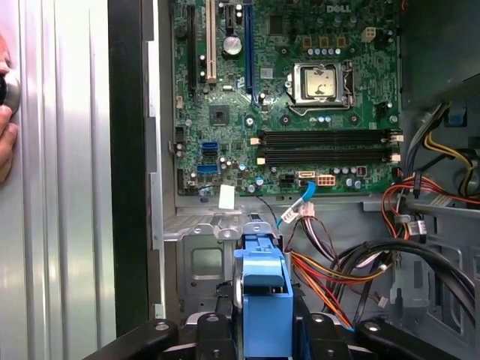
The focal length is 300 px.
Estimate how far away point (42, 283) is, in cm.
33.6
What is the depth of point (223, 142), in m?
0.323
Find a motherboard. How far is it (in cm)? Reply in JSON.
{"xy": [287, 90], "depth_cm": 32.2}
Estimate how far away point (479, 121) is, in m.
0.334
